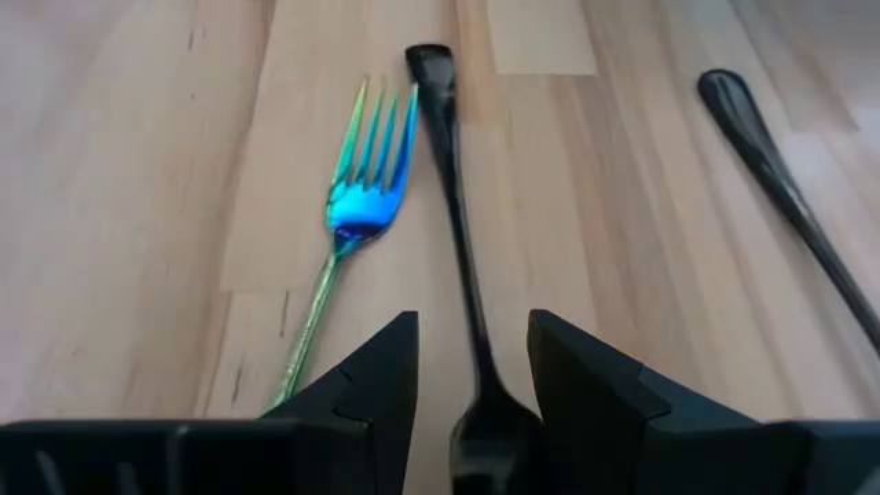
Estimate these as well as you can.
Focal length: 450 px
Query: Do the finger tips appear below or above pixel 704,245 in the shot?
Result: The finger tips appear below pixel 704,245 in the shot.
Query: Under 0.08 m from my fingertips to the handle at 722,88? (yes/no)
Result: no
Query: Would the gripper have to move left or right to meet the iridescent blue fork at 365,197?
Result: Should be left.
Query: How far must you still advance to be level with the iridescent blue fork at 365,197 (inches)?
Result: Approximately 1.8 in.
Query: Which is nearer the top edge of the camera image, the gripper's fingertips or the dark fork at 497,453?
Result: The gripper's fingertips are closer to the top edge than the dark fork at 497,453.
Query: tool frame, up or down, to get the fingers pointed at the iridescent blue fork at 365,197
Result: Go up.
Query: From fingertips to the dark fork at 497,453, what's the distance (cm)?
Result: The gap is 3.2 cm.
